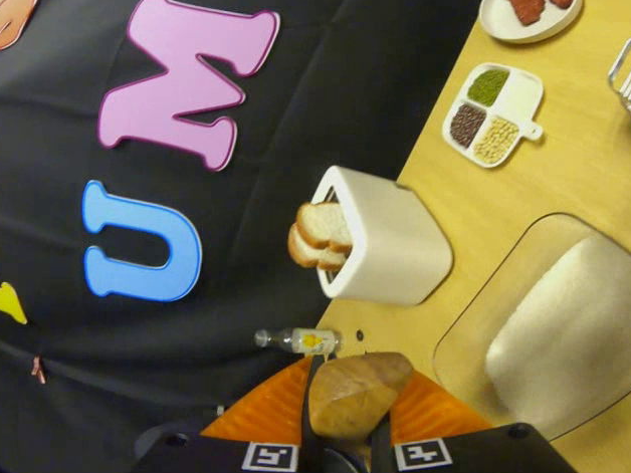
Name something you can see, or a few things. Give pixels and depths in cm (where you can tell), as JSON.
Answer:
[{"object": "potato", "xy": [355, 393], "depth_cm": 8.9}, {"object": "white toaster", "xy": [385, 247], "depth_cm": 37.6}, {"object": "rice dish", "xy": [571, 327]}, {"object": "small bottle", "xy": [299, 339], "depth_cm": 66.1}]

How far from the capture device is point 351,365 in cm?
10.2

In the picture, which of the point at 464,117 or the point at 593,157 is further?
the point at 464,117

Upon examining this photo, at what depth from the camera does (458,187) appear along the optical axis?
0.443 meters

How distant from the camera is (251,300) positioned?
0.820 metres

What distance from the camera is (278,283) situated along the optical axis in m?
0.813

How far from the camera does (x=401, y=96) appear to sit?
59.3 cm

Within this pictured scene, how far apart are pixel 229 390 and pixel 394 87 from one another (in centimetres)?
102.7

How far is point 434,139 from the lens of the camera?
512 mm

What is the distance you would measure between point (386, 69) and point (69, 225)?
80.9 centimetres

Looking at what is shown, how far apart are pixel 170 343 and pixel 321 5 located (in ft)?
3.267

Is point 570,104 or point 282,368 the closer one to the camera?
point 570,104

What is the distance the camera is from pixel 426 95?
59.8 cm

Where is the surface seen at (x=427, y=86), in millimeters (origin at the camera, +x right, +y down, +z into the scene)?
(234, -359, 589)

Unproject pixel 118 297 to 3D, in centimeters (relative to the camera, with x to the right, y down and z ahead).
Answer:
(-53.3, 19.4, 74.0)

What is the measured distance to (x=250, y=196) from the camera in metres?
0.651

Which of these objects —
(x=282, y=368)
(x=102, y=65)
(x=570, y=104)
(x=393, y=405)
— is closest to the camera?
(x=393, y=405)

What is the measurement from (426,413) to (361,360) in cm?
3.2
